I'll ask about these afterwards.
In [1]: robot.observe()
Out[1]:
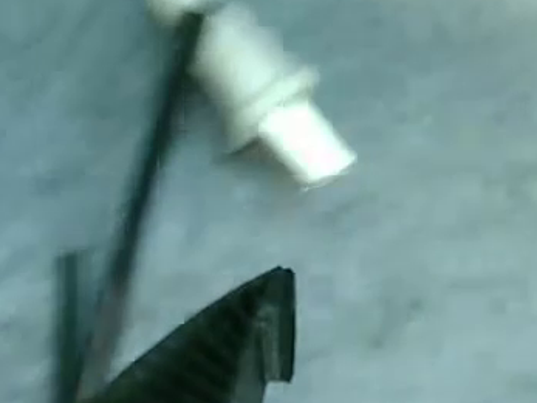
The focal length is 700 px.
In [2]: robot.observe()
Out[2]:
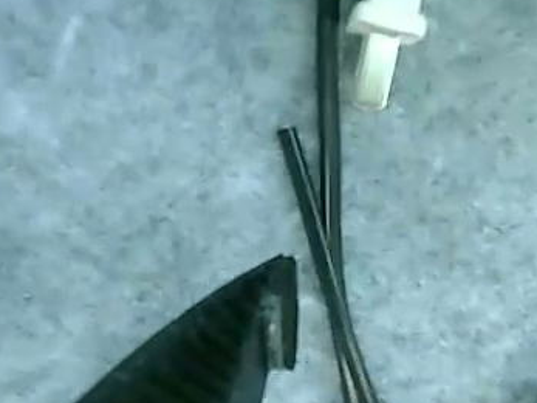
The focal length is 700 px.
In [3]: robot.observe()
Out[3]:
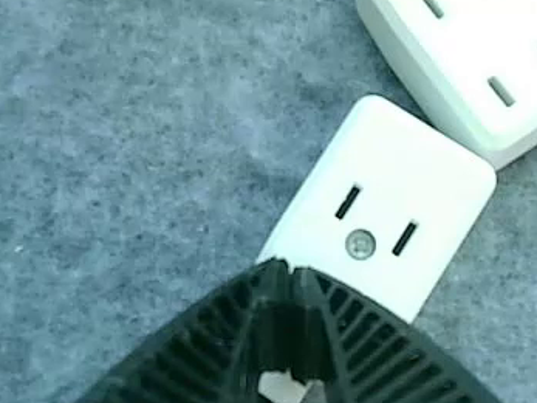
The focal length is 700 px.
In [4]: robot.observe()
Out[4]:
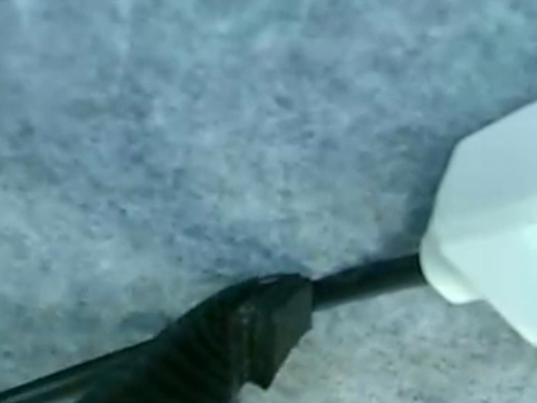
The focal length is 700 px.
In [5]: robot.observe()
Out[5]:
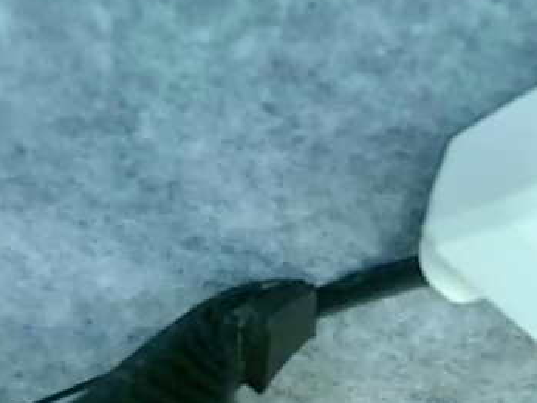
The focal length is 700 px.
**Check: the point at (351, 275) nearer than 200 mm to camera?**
Yes

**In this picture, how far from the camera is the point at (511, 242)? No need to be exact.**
About 69 mm

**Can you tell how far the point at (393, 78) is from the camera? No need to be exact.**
About 79 mm

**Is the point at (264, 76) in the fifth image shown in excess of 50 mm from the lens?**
Yes

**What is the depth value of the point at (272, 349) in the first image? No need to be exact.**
About 117 mm

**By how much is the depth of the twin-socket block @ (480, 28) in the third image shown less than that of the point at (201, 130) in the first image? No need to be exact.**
28 mm

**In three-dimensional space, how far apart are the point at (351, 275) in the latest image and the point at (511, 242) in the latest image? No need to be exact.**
About 36 mm

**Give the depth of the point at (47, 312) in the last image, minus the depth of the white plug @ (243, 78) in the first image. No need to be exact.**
-30 mm

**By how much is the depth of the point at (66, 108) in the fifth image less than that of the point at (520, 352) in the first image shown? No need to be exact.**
82 mm

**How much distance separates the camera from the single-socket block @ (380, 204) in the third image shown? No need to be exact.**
About 114 mm

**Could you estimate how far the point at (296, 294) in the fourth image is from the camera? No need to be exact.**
About 103 mm

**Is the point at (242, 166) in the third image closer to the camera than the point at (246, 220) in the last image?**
No

